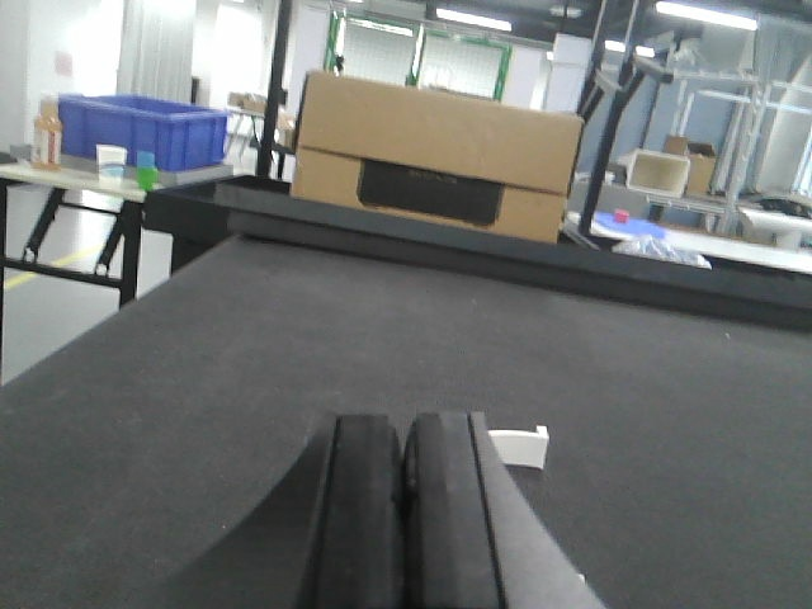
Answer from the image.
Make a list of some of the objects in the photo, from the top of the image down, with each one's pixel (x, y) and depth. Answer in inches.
- orange bottle: [48, 128], 61.1 in
- blue plastic crate: [182, 137], 66.9 in
- brown cardboard box: [439, 157], 41.6 in
- white cup: [112, 159], 61.4 in
- white plastic object: [514, 448], 18.9 in

